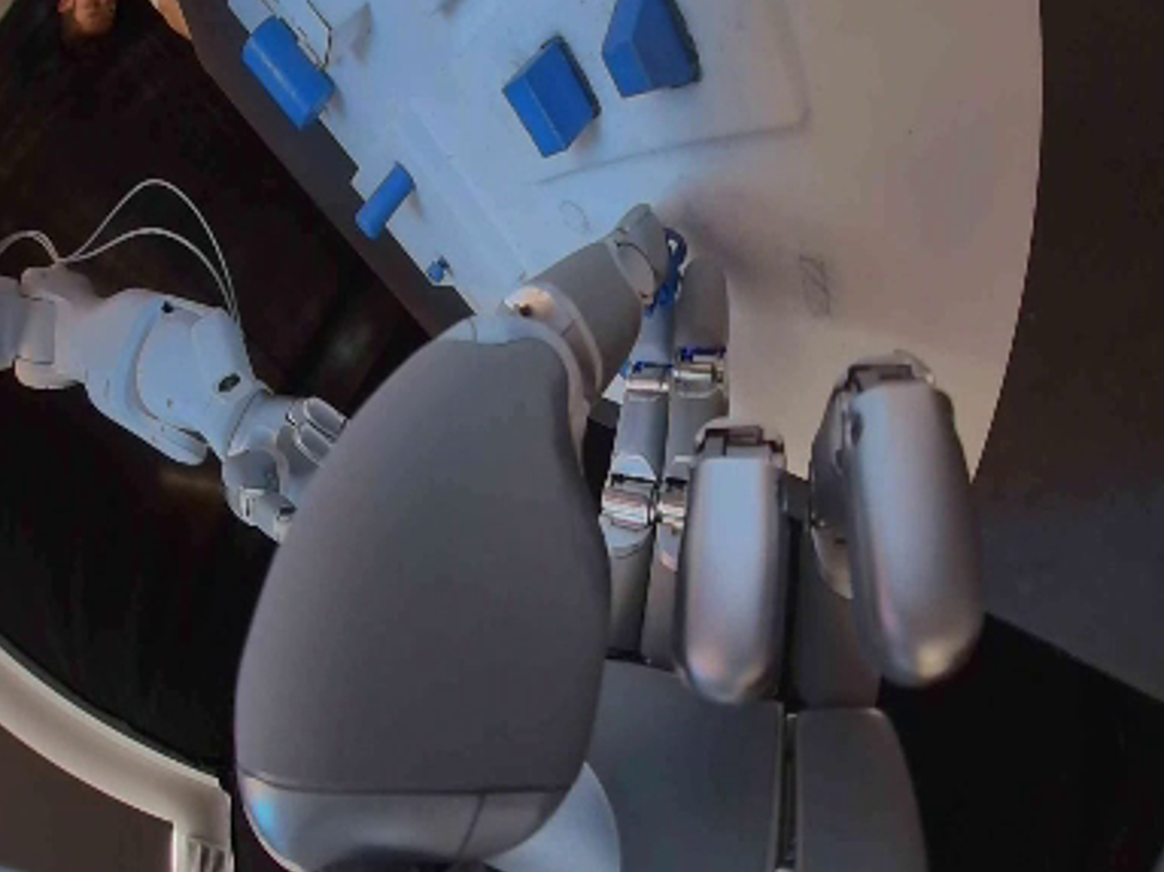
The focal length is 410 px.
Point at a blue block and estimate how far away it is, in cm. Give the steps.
Position in the image: (548, 95)
Opposite edges: (530, 61), (576, 136)
Size in the image = √((576 - 530)² + (136 - 61)²) = 88 px
Actual size ≈ 2.1 cm
Depth = focal length · actual size / size in the image = 410 · 2.1 / 88 = 9.8 cm
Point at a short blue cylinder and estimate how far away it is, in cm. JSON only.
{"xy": [381, 205], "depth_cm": 20.5}
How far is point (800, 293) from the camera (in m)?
0.115
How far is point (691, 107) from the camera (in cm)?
9.0
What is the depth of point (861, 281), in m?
0.095
